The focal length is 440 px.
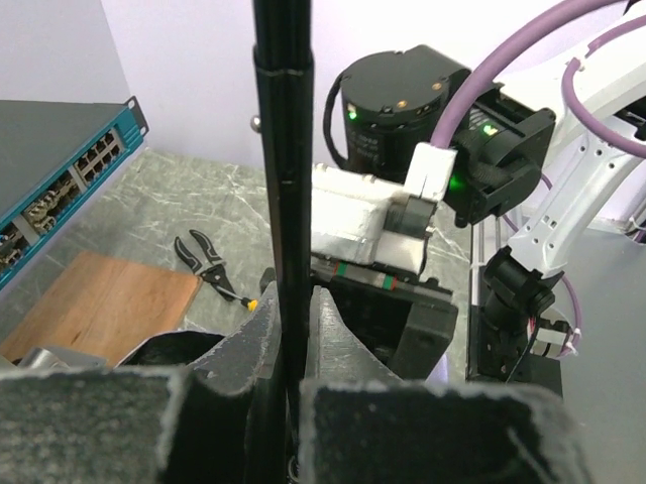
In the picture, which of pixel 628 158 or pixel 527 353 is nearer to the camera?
pixel 628 158

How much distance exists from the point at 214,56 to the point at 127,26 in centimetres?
16.6

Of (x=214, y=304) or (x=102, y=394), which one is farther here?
(x=214, y=304)

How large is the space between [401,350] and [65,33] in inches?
30.58

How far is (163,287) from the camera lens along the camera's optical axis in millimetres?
685

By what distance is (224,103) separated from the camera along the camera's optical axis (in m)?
0.843

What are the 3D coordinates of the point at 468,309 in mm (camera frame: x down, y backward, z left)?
(105, -680, -228)

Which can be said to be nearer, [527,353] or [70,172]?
[70,172]

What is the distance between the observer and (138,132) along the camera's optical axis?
0.462m

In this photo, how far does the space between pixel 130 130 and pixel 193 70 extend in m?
0.415

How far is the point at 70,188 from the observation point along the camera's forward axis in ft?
1.297

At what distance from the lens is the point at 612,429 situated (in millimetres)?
550

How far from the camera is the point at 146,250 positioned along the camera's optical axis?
2.461 ft

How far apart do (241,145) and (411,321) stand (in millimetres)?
779

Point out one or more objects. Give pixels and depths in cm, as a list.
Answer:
- wooden board [108,308]: 65.3 cm

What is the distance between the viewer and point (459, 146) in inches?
10.09

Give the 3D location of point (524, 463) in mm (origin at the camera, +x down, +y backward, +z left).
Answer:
(16, -30, -14)

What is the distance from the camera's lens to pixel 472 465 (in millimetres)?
30
